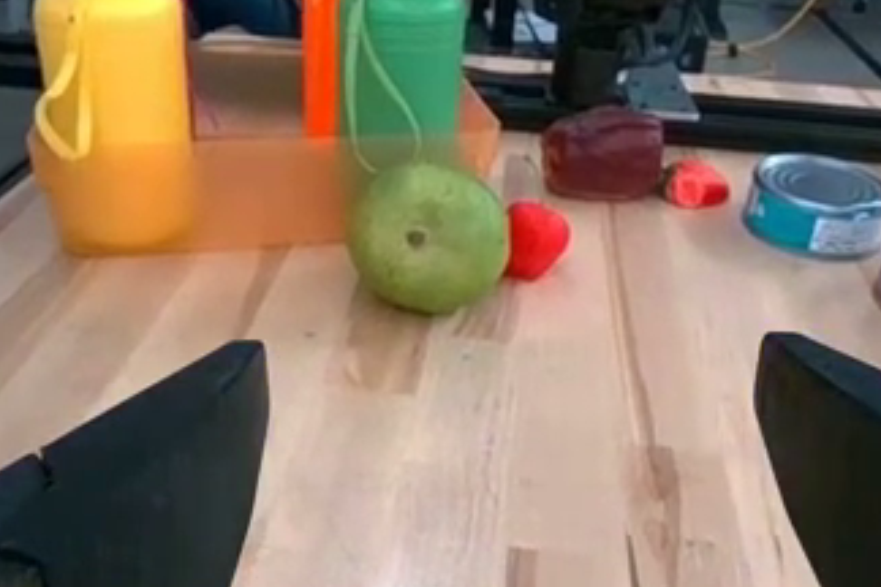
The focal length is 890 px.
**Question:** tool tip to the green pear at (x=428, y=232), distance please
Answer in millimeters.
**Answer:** 306

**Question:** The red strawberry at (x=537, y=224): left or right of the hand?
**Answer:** right

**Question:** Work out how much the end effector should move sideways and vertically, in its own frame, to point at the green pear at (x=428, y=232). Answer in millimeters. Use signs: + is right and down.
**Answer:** [-22, 90]

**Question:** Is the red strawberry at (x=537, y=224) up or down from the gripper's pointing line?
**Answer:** down

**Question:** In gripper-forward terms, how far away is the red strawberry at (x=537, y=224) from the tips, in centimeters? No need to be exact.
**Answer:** 36

